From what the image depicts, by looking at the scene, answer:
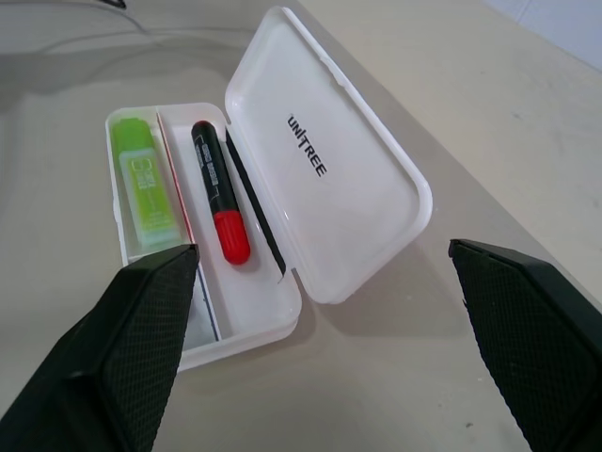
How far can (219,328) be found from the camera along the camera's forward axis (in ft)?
0.67

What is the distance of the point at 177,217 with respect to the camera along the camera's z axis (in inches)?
9.73

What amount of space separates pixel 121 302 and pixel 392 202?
0.384 ft

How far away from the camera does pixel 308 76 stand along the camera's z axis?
213 millimetres

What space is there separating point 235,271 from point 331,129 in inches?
4.06

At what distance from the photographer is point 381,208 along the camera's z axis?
0.16 m

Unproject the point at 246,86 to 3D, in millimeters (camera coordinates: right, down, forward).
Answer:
(-35, -101, 272)

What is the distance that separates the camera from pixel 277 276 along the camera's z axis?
0.23 m

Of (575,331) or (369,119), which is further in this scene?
(369,119)

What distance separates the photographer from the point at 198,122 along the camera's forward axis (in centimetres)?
28.2

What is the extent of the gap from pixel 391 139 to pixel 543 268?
9.7 centimetres

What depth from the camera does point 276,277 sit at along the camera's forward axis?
22.9 cm

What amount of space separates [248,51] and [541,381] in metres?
0.26

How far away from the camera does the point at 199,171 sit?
11.03 inches

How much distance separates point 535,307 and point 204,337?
0.555ft

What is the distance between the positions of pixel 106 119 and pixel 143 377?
0.26 metres

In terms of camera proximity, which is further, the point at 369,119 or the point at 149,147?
the point at 149,147

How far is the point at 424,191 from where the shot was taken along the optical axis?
14.4 cm

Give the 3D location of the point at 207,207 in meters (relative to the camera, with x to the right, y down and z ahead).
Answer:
(-0.061, -0.012, 0.260)

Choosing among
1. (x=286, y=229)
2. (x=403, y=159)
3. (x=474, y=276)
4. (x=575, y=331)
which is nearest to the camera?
(x=575, y=331)

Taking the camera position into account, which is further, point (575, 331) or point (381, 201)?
point (381, 201)

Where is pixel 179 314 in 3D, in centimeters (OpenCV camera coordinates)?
(-2.7, 2.1, 8.5)

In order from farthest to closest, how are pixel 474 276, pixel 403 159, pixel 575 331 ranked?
pixel 403 159, pixel 474 276, pixel 575 331
